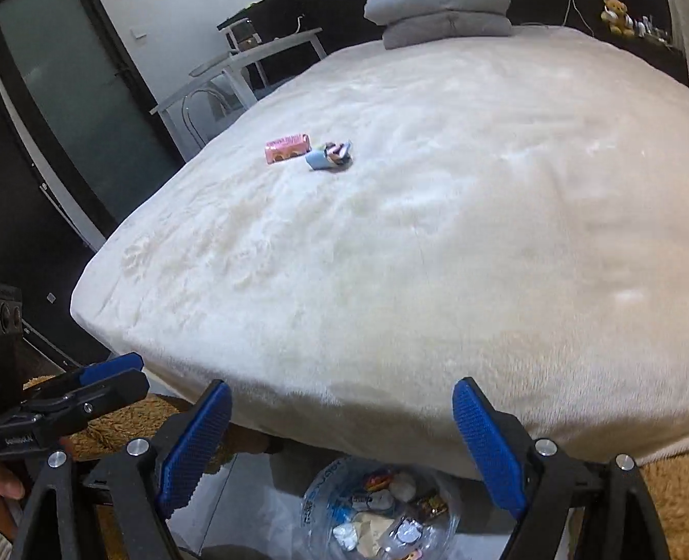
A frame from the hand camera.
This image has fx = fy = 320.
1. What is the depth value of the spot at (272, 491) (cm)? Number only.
56.8
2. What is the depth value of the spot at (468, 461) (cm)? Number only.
20.8
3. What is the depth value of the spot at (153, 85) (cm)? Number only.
127.5
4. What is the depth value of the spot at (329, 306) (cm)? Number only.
23.2
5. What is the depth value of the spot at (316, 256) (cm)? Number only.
26.3
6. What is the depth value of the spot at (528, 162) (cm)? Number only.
23.9
